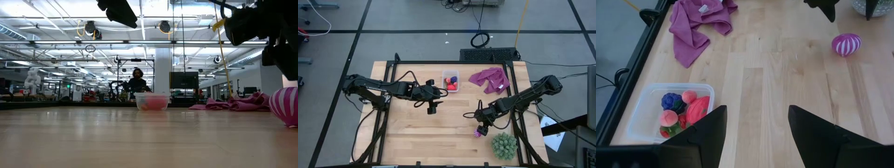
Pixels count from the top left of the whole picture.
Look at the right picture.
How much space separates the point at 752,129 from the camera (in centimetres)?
31.9

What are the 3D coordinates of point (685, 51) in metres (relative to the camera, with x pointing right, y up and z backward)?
(-0.169, 0.091, -0.441)

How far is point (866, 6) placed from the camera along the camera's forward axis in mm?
261

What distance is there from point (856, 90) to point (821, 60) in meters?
0.096

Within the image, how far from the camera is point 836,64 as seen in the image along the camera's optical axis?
352mm

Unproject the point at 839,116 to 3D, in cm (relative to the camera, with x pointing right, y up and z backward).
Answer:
(18.4, -6.3, -30.1)

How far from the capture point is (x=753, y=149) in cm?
30.0

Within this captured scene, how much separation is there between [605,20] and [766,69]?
9.344ft

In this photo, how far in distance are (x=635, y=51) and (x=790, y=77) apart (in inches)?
79.20

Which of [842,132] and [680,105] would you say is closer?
[842,132]

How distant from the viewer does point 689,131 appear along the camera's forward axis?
0.067 metres

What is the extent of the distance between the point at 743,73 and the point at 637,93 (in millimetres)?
290

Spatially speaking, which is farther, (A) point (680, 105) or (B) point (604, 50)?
(B) point (604, 50)

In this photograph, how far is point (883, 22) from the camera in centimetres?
38.1

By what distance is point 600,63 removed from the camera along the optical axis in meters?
1.797

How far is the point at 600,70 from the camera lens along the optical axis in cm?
174.6

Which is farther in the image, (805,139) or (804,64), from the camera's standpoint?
(804,64)
